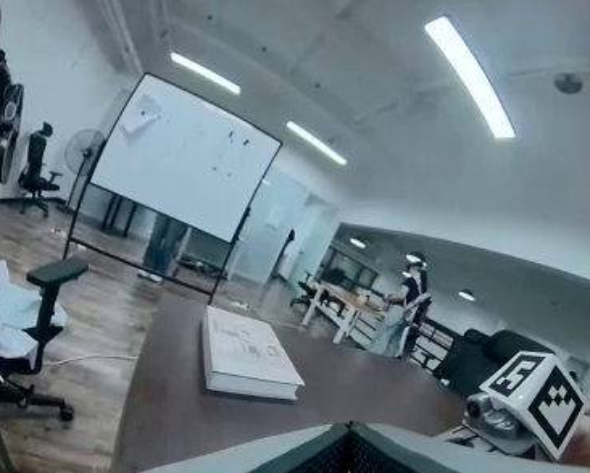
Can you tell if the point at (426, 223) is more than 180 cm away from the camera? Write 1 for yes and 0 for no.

1

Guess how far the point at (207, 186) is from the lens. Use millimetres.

1888

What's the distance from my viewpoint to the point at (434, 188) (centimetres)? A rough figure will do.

376

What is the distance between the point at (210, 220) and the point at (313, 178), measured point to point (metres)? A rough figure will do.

3.70

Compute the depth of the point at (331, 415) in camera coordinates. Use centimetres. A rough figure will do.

38

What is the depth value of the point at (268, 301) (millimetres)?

4009

